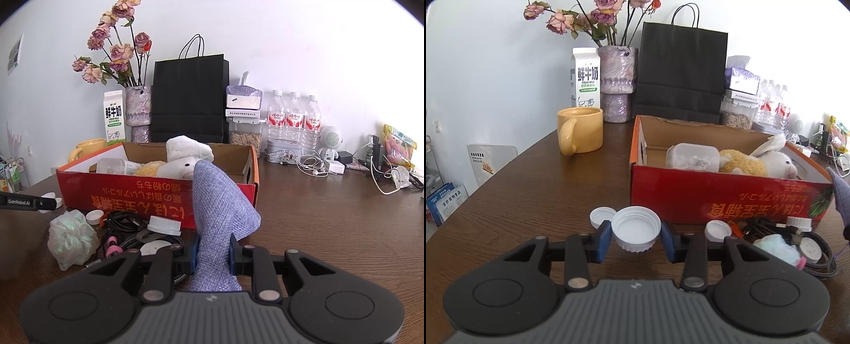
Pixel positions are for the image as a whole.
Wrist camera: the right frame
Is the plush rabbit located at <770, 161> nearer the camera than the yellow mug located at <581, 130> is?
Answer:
yes
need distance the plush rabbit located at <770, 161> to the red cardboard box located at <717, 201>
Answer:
approx 12.3 cm
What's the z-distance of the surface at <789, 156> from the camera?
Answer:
It's roughly 32.0 cm from the lens.
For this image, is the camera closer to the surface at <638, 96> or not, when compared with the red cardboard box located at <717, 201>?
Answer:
no
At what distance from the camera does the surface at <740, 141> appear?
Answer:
The camera is 38.7 cm from the surface at <740, 141>.
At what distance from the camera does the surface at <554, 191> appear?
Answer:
Maybe 25.9 cm.
